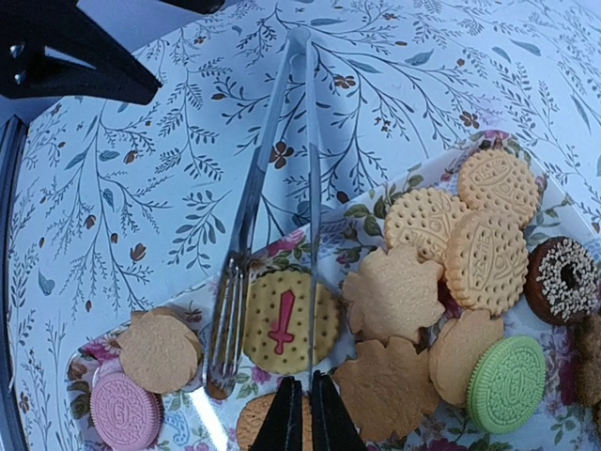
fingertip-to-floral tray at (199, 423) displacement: left by 5.0 centimetres; down by 5.4 centimetres; forward by 1.3 centimetres
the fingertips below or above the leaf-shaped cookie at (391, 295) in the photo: below
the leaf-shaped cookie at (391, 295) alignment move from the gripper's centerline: right by 3.5 centimetres; up by 0.7 centimetres
